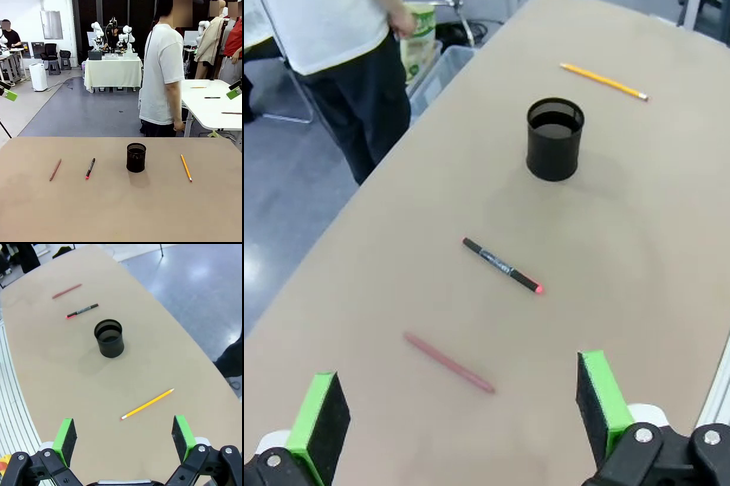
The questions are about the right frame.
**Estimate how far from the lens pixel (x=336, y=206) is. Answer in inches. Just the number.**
71.6

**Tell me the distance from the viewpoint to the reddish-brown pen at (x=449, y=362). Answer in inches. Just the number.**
21.0

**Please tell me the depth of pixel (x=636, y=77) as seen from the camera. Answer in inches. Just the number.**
30.0

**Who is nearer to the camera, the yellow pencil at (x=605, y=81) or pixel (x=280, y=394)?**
pixel (x=280, y=394)

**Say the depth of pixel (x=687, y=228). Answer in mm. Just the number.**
605

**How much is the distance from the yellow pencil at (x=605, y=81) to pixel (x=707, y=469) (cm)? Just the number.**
78.1

